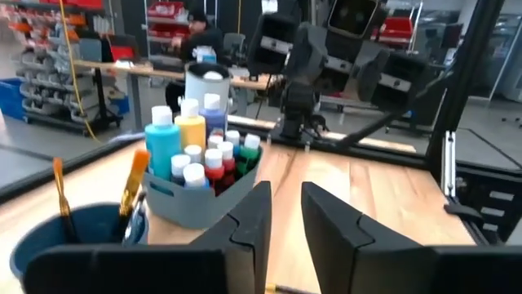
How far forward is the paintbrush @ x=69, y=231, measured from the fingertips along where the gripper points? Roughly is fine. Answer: The paintbrush @ x=69, y=231 is 0.08m ahead.
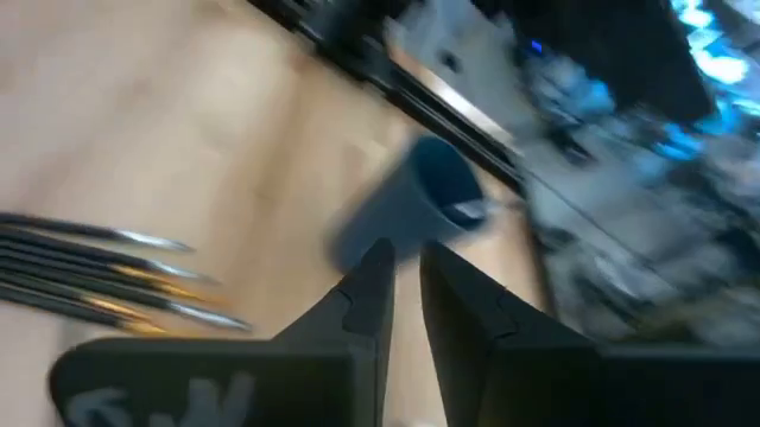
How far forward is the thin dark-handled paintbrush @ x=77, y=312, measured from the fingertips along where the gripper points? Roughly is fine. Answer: The thin dark-handled paintbrush @ x=77, y=312 is 0.08m ahead.
